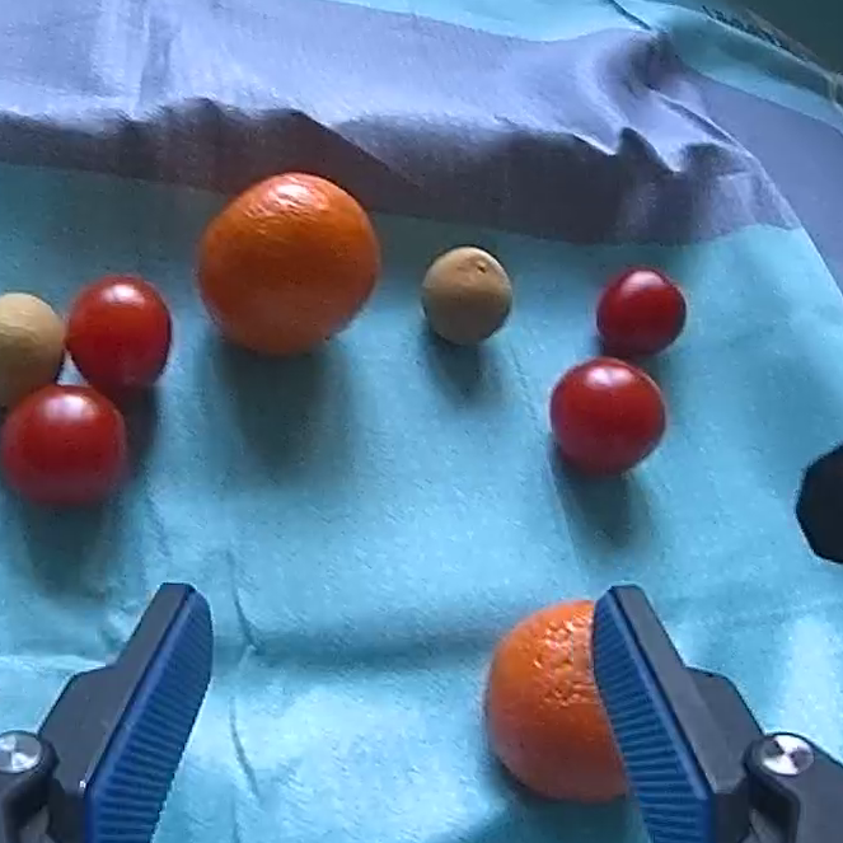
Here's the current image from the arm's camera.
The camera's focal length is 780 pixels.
Question: From the camera's view, which side of the small tan fruit located at 471,299 should you push, left or right, to slide it away from the tomato located at 604,402?
Answer: right

Question: If a robot asked for the item further left, in the camera's view, chose wrongly, which did it take, the tomato located at 604,402 or the orange located at 294,258?
Answer: the tomato

Question: With the camera looking straight north, which compass direction, west or east, leads from the small tan fruit located at 471,299 toward the orange located at 294,258?
Answer: west

